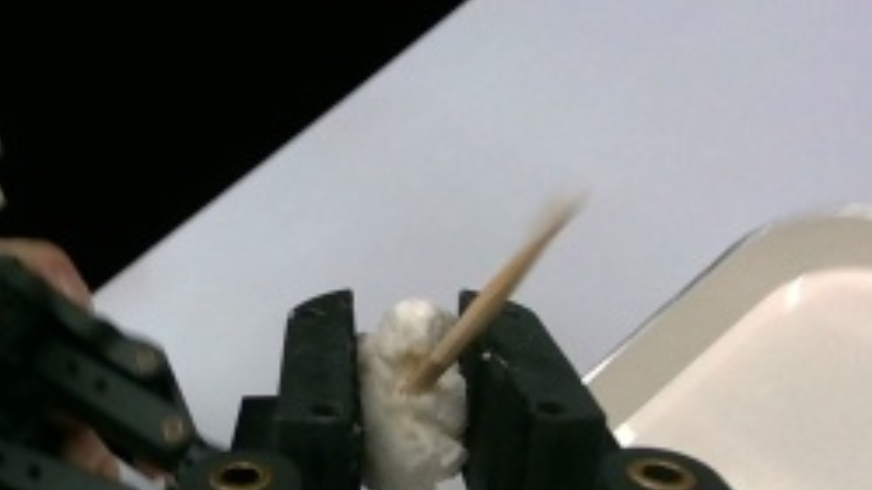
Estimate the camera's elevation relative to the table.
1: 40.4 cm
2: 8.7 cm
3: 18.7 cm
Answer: 3
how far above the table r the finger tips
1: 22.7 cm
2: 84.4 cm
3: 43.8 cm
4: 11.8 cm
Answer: 4
